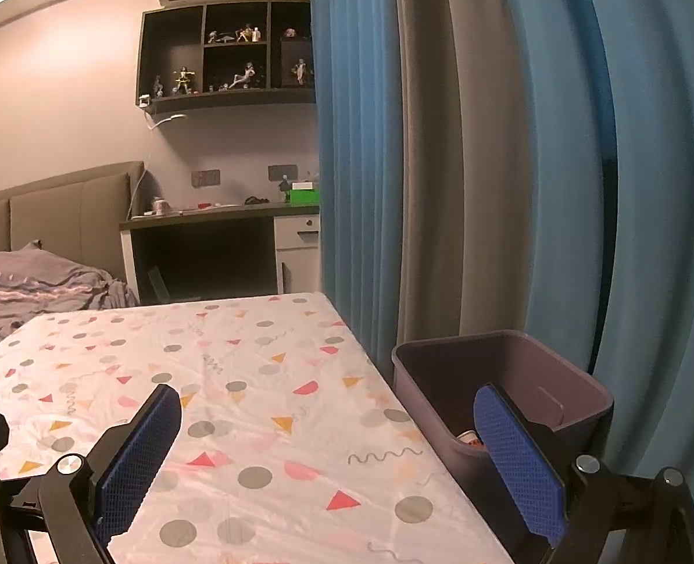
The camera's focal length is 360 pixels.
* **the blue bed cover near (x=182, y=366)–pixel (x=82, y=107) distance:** Blue bed cover not found.
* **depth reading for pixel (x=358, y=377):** 455 mm.
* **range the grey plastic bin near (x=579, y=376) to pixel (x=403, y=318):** 351 mm.
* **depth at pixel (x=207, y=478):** 269 mm.
